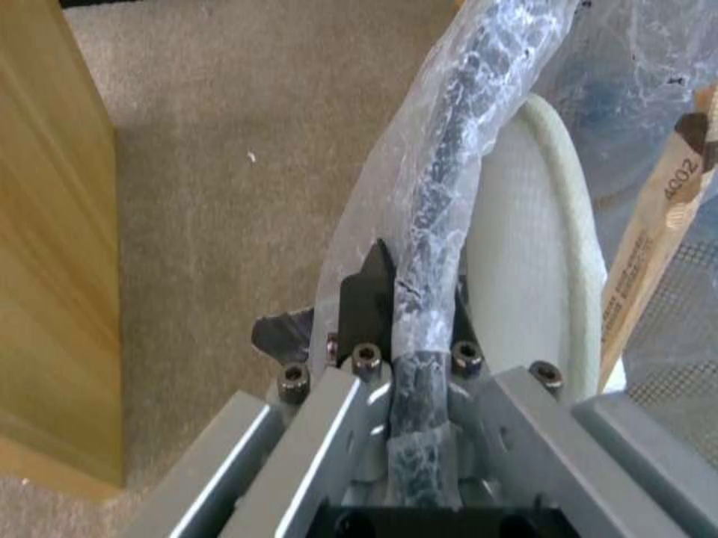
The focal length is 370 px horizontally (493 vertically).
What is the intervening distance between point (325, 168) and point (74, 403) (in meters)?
0.34

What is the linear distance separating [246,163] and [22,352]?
319mm

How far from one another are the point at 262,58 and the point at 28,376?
49.3cm

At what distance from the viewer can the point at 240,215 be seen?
466 mm

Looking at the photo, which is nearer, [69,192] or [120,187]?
[69,192]

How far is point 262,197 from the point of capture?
48.0 cm

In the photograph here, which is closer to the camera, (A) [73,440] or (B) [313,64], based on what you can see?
(A) [73,440]

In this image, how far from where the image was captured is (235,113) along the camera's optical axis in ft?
1.79

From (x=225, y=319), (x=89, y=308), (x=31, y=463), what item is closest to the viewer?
(x=31, y=463)

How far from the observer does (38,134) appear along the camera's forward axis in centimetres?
30.4

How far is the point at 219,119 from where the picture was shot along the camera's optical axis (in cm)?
53.8

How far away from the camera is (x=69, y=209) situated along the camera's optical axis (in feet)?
1.09

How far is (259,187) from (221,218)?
5.9cm

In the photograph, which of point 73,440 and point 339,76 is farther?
point 339,76

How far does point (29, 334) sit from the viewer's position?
0.24m

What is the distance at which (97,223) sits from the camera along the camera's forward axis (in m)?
0.39

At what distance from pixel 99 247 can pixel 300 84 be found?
34.0 cm

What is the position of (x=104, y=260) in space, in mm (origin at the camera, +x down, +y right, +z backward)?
(-9, -271, -386)

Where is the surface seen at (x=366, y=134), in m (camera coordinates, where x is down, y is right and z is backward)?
(-0.152, 0.011, -0.542)

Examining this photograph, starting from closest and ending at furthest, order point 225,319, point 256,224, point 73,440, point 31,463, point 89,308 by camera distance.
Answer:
point 31,463 < point 73,440 < point 89,308 < point 225,319 < point 256,224

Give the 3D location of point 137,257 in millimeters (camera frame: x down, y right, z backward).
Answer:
(-12, -262, -430)

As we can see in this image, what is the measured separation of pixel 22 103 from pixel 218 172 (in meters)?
0.22

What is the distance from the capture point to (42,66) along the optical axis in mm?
336
